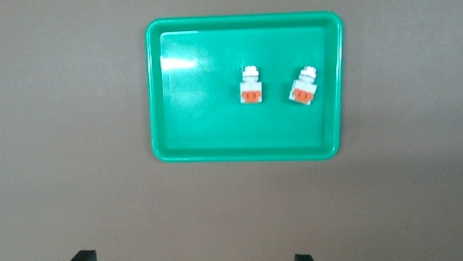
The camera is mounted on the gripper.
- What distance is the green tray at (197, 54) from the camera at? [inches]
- 23.7 in.
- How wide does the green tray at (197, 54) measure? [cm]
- 33.3 cm.
